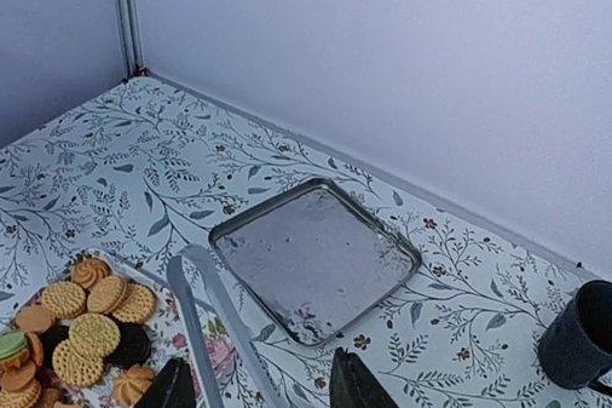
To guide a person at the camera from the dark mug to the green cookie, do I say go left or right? left
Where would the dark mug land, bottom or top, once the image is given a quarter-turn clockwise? bottom
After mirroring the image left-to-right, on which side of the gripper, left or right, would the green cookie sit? right
